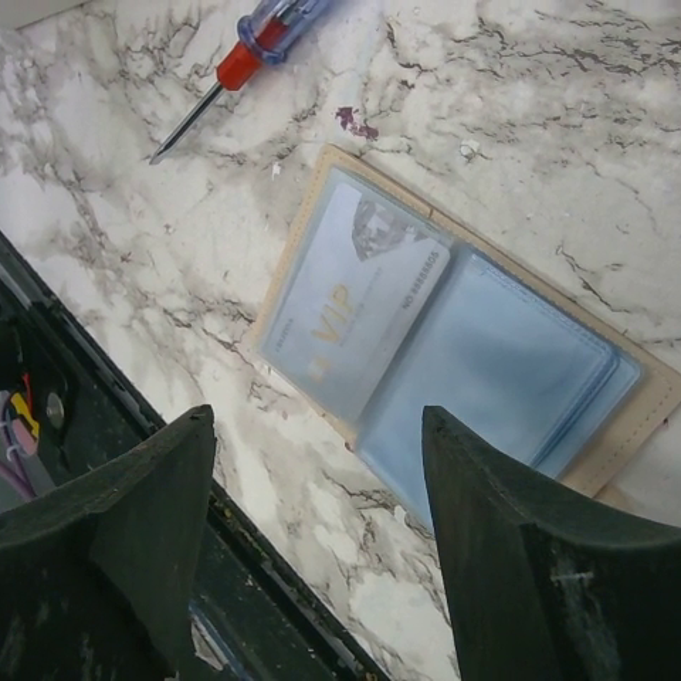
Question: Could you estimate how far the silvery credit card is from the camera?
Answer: 21.4 cm

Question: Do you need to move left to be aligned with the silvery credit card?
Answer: No

